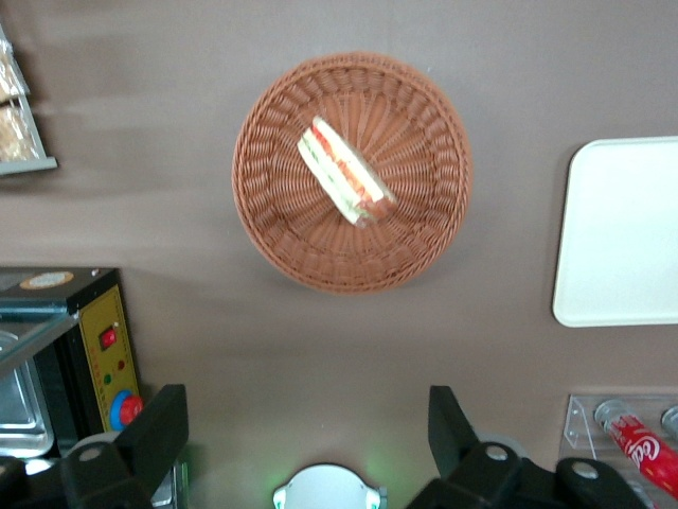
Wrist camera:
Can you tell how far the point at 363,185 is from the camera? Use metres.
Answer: Somewhere near 0.440 m.
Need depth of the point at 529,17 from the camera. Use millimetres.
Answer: The camera is 486 mm from the point at 529,17.
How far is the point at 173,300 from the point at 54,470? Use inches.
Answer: I get 21.5 in.
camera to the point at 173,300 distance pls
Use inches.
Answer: 24.4 in or so.
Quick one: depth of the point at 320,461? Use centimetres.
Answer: The camera is 69.7 cm from the point at 320,461.
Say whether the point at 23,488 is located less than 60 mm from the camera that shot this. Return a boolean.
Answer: false
